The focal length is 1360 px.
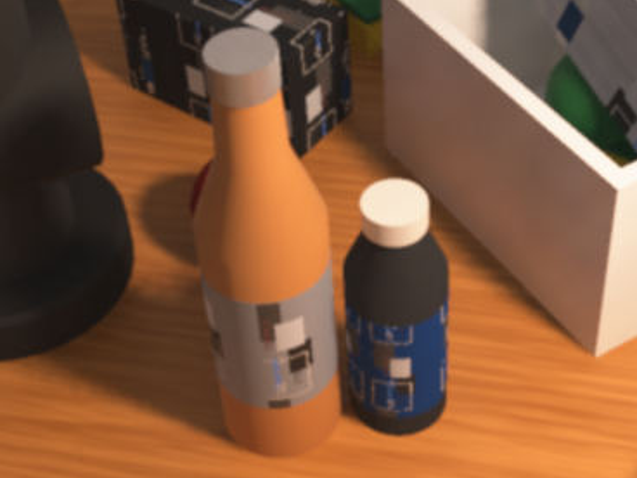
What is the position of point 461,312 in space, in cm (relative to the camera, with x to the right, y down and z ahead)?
(7.7, 4.0, 74.2)

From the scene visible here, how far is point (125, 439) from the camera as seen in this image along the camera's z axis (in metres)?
0.694

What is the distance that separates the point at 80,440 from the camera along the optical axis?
0.694m

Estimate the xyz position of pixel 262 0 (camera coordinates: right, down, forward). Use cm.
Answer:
(-3.4, -14.3, 81.8)

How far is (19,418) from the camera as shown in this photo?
2.318 ft

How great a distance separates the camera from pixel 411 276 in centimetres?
61.3

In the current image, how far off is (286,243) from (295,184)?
0.084ft

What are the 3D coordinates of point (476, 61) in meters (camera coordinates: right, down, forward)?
(0.081, -0.091, 0.702)

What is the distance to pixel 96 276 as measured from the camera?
28.73 inches

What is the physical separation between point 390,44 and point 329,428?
0.747 feet

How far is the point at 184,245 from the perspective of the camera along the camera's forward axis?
2.590 feet

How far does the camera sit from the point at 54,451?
0.691 metres

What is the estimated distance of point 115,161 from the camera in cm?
84.4

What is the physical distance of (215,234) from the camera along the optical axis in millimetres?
583
